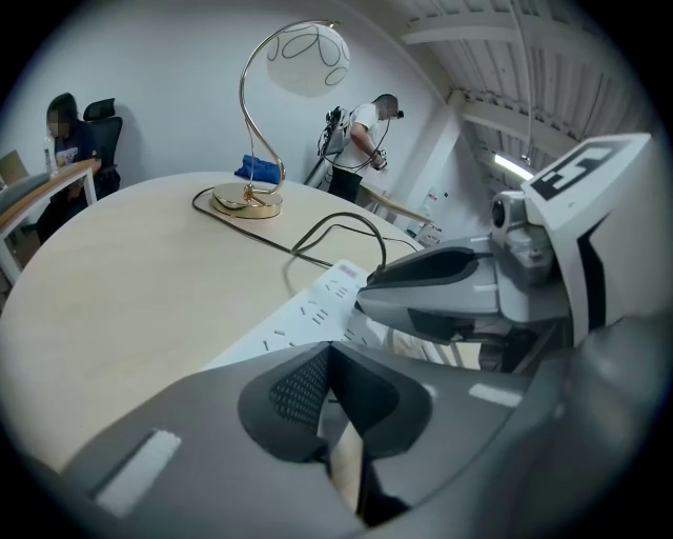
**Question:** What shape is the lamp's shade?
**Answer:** The lamp's shade is round, like a globe.

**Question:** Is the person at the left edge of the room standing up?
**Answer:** No, that person is sitting down.

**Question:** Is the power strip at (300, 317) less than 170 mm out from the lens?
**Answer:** yes

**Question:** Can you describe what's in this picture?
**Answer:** A fisheye view shows grey robotic grippers beside a white power strip on a light round-edged table with a gold lamp and a blue item, while one person sits and another stands in the room behind.

